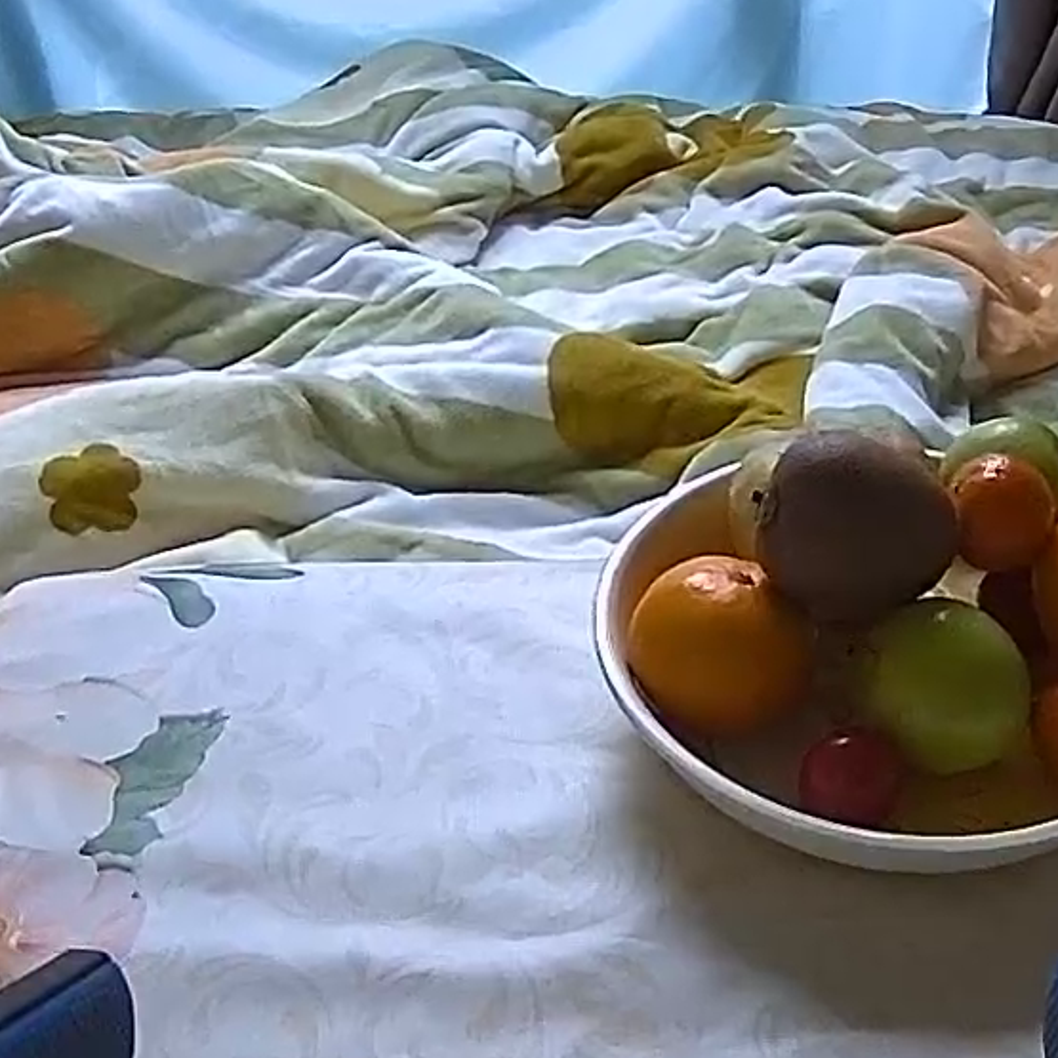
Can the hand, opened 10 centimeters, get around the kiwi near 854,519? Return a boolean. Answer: True
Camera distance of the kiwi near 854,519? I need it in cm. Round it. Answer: 41 centimeters.
